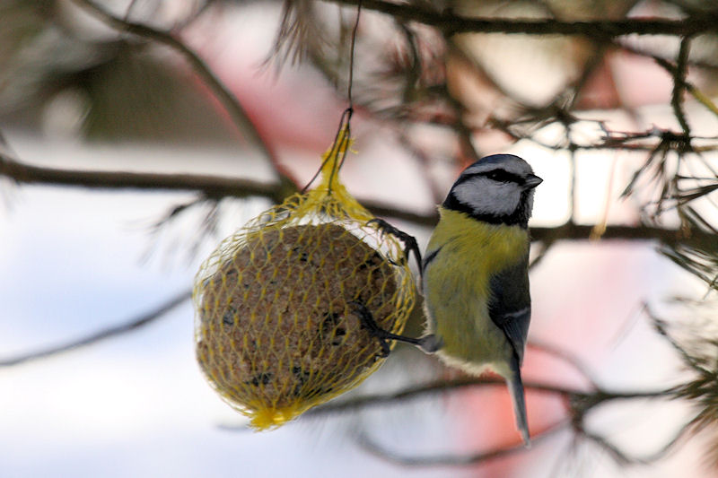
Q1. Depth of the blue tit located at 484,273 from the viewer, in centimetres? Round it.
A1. 39 centimetres

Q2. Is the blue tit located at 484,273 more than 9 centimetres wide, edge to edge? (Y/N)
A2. N

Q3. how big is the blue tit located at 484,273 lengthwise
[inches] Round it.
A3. 4 inches

